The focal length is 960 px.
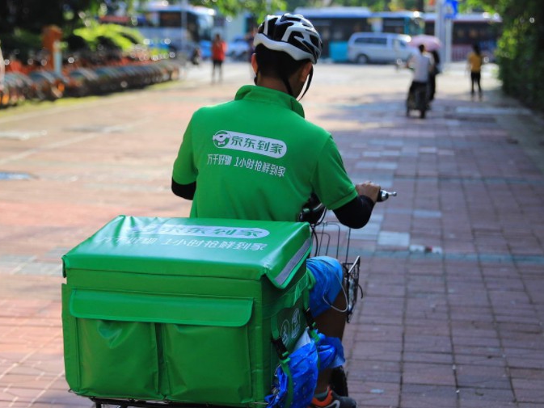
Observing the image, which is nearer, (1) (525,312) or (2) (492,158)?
(1) (525,312)

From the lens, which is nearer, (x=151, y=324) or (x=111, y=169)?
(x=151, y=324)

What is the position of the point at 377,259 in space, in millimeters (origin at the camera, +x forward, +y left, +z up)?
(7448, -823, -433)

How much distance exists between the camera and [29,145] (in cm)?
1443

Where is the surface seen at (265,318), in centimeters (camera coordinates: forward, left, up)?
(254, 2, -30)

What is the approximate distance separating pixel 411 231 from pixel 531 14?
38.0 feet

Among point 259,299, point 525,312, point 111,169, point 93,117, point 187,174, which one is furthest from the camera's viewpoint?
point 93,117

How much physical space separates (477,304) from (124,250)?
3990 mm

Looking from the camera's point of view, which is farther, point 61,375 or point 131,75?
point 131,75

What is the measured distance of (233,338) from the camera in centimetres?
249

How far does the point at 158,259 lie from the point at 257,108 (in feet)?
2.66

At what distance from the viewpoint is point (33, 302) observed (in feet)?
19.9

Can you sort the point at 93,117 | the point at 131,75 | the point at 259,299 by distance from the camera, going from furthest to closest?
1. the point at 131,75
2. the point at 93,117
3. the point at 259,299

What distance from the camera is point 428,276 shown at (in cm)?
691

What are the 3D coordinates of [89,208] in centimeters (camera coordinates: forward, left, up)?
(933, 178, -4)

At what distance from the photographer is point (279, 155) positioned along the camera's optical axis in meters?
3.05

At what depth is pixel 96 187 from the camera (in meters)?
10.6

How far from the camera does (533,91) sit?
2186 cm

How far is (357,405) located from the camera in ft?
14.6

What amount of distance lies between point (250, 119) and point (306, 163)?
23 cm

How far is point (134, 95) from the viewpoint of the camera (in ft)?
88.4

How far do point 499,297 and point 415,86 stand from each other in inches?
593

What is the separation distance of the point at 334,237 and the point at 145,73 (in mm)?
23215
